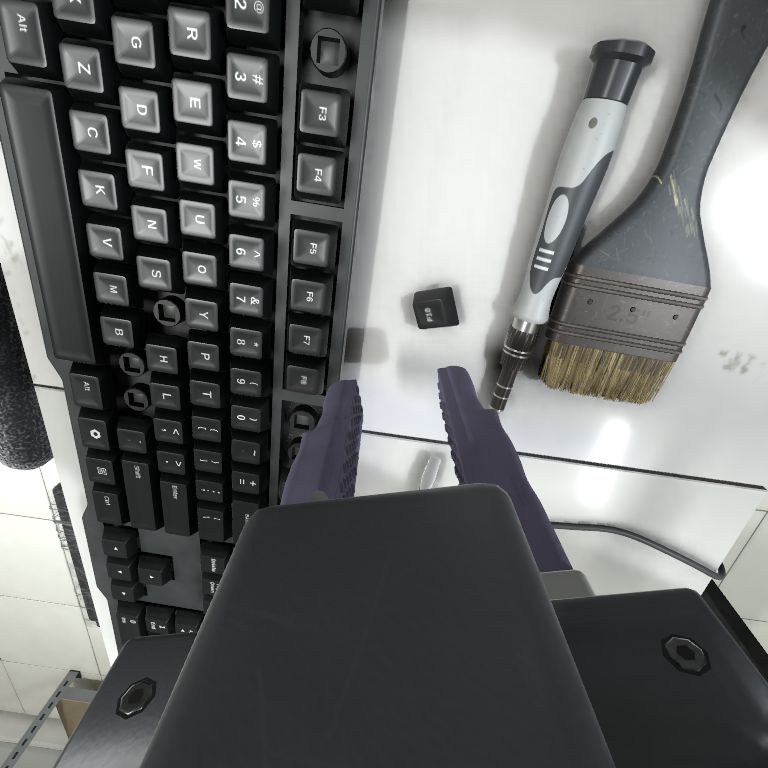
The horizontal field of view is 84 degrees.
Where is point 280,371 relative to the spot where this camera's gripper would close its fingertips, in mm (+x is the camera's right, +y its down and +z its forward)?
(-54, -9, 29)

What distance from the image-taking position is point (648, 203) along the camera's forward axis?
0.162m

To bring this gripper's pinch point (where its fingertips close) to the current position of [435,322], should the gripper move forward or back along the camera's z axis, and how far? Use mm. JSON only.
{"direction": "forward", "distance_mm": 20}

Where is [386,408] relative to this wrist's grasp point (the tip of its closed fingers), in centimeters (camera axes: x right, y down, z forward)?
(-0.5, 0.9, 5.2)

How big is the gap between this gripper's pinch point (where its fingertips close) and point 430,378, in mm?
47

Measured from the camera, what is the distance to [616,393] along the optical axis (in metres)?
0.194

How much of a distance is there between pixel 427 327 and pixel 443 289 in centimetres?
1.8

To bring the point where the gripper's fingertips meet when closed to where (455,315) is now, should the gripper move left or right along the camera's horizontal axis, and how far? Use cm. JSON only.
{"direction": "right", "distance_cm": 2.6}

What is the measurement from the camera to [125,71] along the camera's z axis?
14.8 centimetres

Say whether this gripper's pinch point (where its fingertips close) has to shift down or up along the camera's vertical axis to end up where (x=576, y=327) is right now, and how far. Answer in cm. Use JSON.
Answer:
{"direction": "up", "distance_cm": 2.7}

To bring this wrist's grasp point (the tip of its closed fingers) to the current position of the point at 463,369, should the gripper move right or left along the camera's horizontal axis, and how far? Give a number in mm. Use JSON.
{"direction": "right", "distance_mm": 24}

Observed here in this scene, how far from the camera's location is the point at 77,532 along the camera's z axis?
277 mm

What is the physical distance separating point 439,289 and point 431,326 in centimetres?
1.6

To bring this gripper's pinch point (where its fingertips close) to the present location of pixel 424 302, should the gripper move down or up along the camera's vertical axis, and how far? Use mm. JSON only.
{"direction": "up", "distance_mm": 39}

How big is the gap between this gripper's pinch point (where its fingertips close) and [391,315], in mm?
47

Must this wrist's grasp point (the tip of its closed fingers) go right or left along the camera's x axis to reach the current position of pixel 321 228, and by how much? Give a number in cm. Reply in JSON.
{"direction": "left", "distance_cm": 3.0}

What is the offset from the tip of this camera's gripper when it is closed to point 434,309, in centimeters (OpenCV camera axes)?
(1.6, -3.6, 1.7)

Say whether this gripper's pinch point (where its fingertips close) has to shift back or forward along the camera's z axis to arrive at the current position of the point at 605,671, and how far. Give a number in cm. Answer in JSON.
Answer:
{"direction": "back", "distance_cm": 11.9}

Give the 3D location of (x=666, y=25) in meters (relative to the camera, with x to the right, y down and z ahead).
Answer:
(0.098, -0.124, 0.148)

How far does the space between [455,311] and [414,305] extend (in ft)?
0.060
